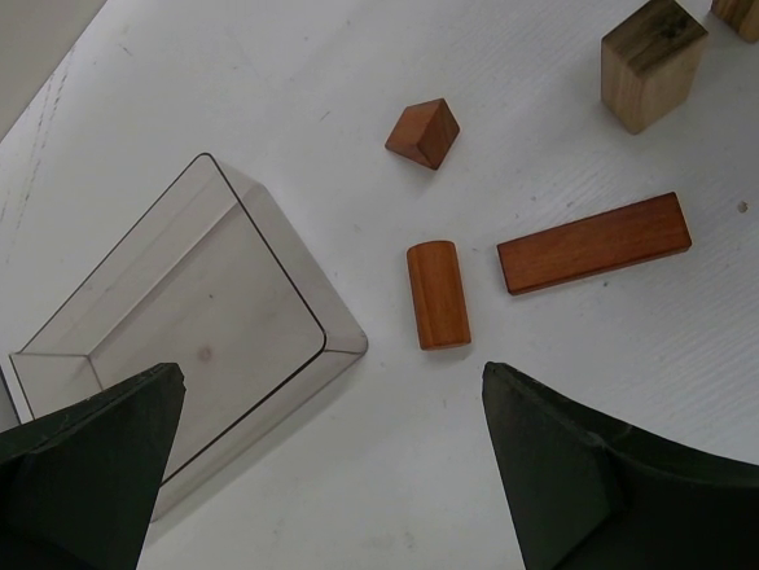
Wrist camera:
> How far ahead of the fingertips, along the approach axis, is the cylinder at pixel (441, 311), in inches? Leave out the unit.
3.9
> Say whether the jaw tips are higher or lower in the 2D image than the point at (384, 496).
Higher.
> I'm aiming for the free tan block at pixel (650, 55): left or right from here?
right
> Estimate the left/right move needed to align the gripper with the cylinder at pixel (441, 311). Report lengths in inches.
2.3 right
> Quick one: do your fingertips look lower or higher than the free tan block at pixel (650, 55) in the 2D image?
Lower.
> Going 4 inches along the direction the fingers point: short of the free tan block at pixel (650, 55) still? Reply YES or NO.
YES.
